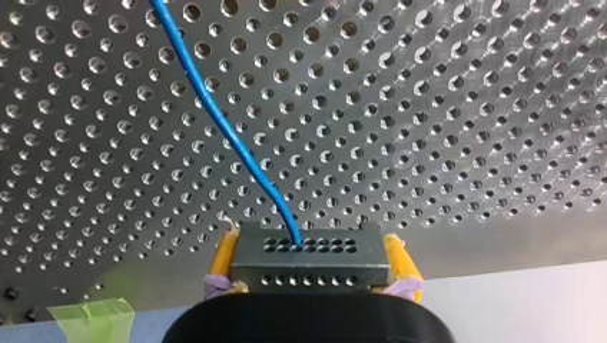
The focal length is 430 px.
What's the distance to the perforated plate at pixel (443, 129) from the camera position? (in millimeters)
about 272 mm
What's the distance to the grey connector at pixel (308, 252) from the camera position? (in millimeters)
about 110 mm
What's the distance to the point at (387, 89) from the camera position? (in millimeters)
about 261 mm
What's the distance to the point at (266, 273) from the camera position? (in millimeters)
about 107 mm
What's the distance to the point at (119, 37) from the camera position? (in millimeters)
about 232 mm
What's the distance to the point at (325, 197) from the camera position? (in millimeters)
about 304 mm
